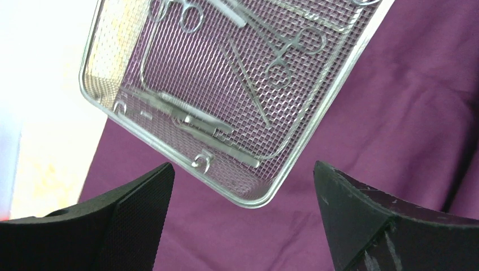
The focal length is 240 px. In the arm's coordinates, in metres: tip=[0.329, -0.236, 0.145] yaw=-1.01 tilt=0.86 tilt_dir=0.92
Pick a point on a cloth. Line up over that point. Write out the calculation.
Cloth: pixel (395, 135)
Going straight down, the gripper lands at: (287, 144)
Error right in the image ≈ 0.101 m
Error up in the image ≈ 0.012 m
Image right, in the arm's axes = (cos(yaw), sin(yaw)) = (cos(-1.01), sin(-1.01)) = (0.532, -0.847)
Image up, in the arm's axes = (-sin(yaw), cos(yaw)) = (0.847, 0.532)
Move = error right · image right + error up · image up = 0.101 · (0.532, -0.847) + 0.012 · (0.847, 0.532) = (0.064, -0.079) m
New position = tip + move = (0.329, -0.236) + (0.064, -0.079) = (0.393, -0.315) m
Length of the move = √(0.064² + (-0.079)²) = 0.102 m
Lined up already (within 0.02 m)? 0.102 ≥ 0.02, so no
